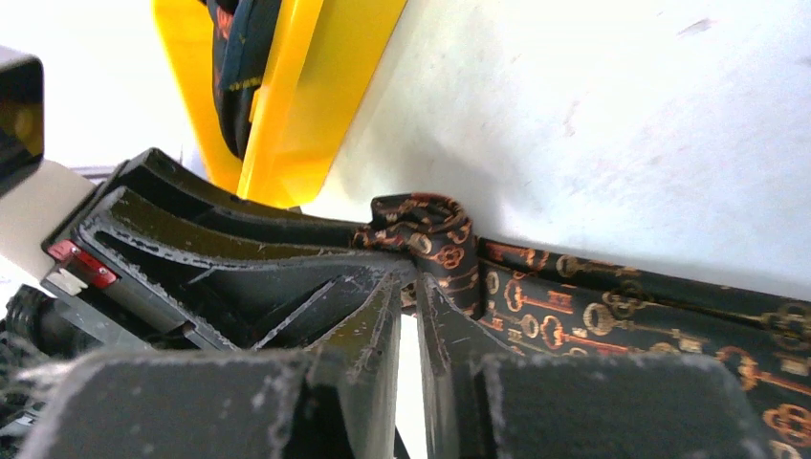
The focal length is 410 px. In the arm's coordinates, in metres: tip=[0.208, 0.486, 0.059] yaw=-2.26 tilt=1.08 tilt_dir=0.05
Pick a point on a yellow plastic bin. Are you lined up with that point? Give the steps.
Yellow plastic bin: at (333, 32)
Where the gripper would land if it went straight down: (474, 263)
Offset right in the image ≈ -0.058 m
Offset up in the image ≈ 0.099 m
Image right, in the arm's axes = (cos(yaw), sin(yaw)) = (cos(-2.26), sin(-2.26)) = (-0.636, -0.772)
Image up, in the arm's axes = (-sin(yaw), cos(yaw)) = (0.772, -0.636)
Move = offset right × image right + offset up × image up = -0.058 × (-0.636, -0.772) + 0.099 × (0.772, -0.636) = (0.113, -0.018) m
New position = tip + move = (0.208, 0.486) + (0.113, -0.018) = (0.321, 0.468) m
Length of the move = √(0.113² + (-0.018)²) = 0.114 m
Lined up (within 0.02 m)? 0.114 ≥ 0.02, so no
